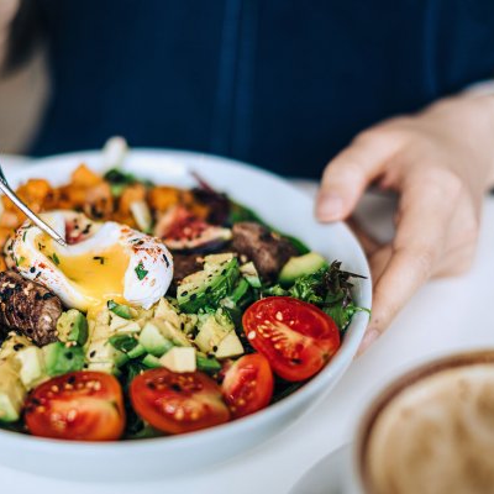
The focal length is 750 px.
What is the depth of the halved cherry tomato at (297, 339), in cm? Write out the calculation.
Edge pixels: (254, 302), (318, 372)
Physical size ≈ 3.8 cm
Size in the image = √((318 − 254)² + (372 − 302)²) = 95 px
Depth = focal length × physical size ÷ size in the image = 750 × 3.8 ÷ 95 = 30.0 cm
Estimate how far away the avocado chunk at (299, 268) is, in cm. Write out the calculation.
Edge pixels: (278, 280), (324, 258)
Physical size ≈ 2.4 cm
Size in the image = √((324 − 278)² + (280 − 258)²) = 51 px
Depth = focal length × physical size ÷ size in the image = 750 × 2.4 ÷ 51 = 35.3 cm
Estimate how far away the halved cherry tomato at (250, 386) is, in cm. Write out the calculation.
Edge pixels: (237, 359), (258, 410)
Physical size ≈ 2.1 cm
Size in the image = √((258 − 237)² + (410 − 359)²) = 55 px
Depth = focal length × physical size ÷ size in the image = 750 × 2.1 ÷ 55 = 28.6 cm
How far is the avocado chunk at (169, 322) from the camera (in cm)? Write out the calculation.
Edge pixels: (155, 305), (191, 346)
Physical size ≈ 2.3 cm
Size in the image = √((191 − 155)² + (346 − 305)²) = 55 px
Depth = focal length × physical size ÷ size in the image = 750 × 2.3 ÷ 55 = 31.4 cm
